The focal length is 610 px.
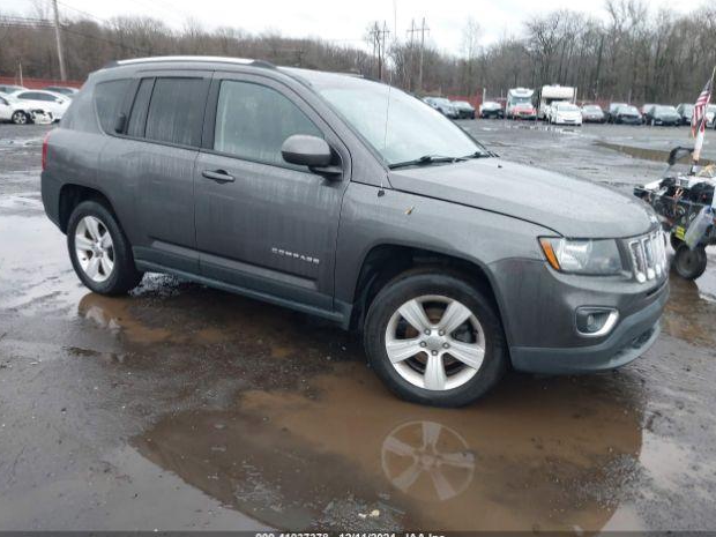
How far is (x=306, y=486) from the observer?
9.29 feet

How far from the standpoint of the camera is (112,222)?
4.86 meters

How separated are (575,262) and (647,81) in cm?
8381

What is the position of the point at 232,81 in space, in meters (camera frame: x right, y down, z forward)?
(-0.87, -1.30, 4.24)

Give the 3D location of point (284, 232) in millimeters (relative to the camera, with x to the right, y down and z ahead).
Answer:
(-465, -227, 3871)

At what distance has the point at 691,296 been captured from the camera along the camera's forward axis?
5844 mm

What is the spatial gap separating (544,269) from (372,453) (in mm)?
1285

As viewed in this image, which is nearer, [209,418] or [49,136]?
[209,418]

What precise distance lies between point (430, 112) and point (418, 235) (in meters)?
1.86

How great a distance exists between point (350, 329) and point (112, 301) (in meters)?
2.35

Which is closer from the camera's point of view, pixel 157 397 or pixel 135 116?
pixel 157 397

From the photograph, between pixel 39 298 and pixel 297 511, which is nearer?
pixel 297 511

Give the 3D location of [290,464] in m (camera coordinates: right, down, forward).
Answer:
(-0.33, 0.96, 2.99)

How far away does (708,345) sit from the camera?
462 centimetres

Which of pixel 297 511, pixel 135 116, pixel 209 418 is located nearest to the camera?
pixel 297 511

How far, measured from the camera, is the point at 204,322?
475 cm

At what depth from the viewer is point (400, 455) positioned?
310cm

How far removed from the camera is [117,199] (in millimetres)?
4720

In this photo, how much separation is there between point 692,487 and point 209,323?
11.0 ft

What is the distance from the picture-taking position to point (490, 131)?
33942 mm

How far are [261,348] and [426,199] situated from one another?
168cm

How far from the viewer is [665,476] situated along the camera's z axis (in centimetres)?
299

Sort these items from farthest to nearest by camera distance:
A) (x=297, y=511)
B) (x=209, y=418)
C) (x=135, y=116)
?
(x=135, y=116) → (x=209, y=418) → (x=297, y=511)
